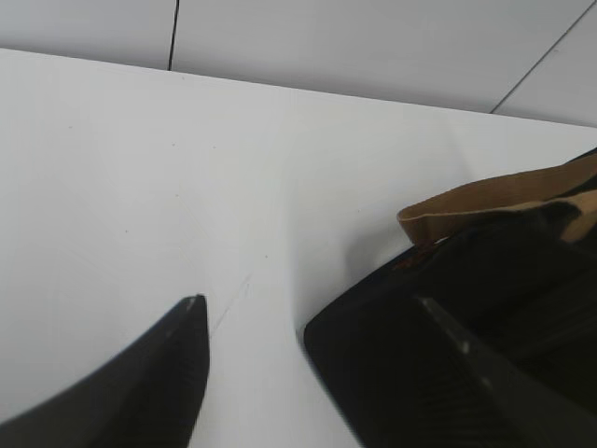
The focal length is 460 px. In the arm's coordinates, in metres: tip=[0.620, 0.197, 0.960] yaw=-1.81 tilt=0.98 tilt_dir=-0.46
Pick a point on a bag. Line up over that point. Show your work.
Bag: pixel (522, 271)
Where the gripper would land: (206, 426)
Gap right in the image ≈ 0.088 m
Gap up in the image ≈ 0.036 m
Image right, in the arm's axes = (cos(yaw), sin(yaw)) = (cos(-1.81), sin(-1.81)) = (-0.237, -0.972)
Image up, in the arm's axes = (-sin(yaw), cos(yaw)) = (0.972, -0.237)
Move = gap right × image right + gap up × image up = 0.088 × (-0.237, -0.972) + 0.036 × (0.972, -0.237) = (0.014, -0.094) m
Goal = tip + move = (0.620, 0.197) + (0.014, -0.094) = (0.634, 0.103) m
Distance to move = √(0.014² + (-0.094)²) = 0.095 m
Lined up already (within 0.02 m)? 0.095 ≥ 0.02, so no
